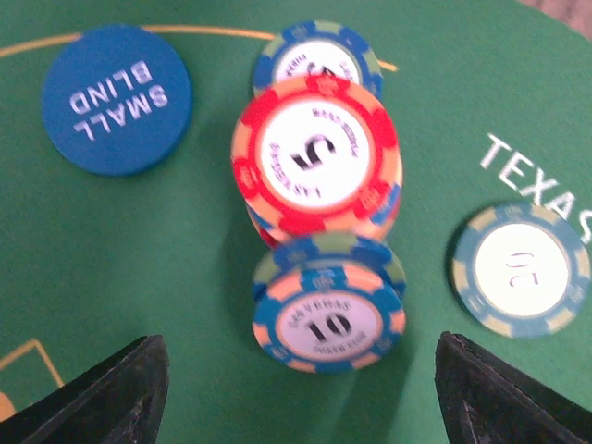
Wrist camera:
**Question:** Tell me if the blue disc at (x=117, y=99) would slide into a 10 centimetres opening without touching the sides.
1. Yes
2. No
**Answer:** 1

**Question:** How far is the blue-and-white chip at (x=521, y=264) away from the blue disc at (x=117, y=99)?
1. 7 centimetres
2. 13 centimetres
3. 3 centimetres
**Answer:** 2

